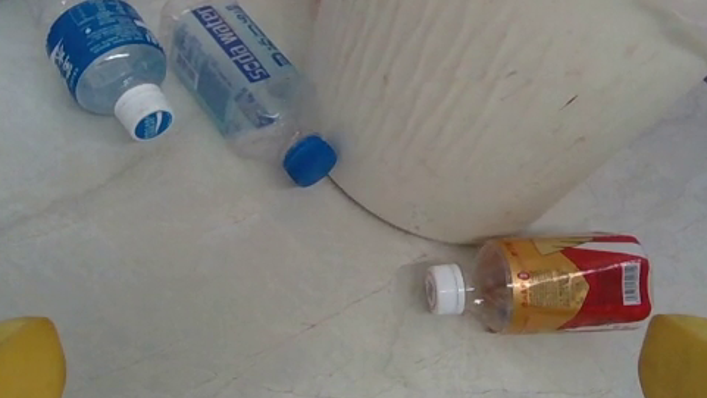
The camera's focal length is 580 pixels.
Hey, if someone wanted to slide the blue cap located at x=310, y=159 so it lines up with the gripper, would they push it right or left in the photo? Right
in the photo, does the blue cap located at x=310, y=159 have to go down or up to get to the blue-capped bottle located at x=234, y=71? Up
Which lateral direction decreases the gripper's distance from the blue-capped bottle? Left
